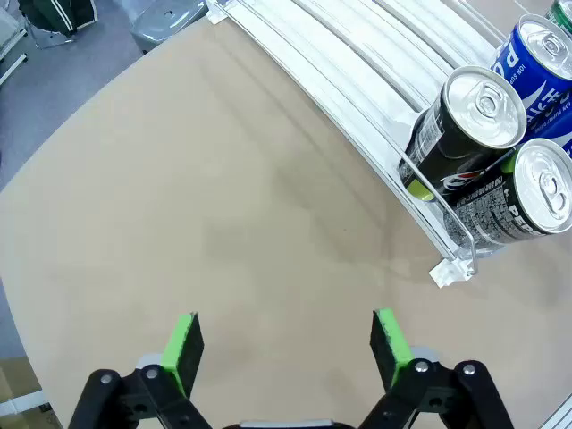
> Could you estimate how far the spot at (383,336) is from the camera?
4.7 in
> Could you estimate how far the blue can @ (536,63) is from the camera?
5.0 in
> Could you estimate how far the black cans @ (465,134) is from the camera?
5.5 in
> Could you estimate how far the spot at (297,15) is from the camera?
12.0 in
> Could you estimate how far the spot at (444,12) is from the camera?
11.2 in
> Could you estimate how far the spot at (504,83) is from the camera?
5.5 in
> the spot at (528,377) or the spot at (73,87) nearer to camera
the spot at (528,377)
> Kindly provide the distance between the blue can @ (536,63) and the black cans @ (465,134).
2.8 in
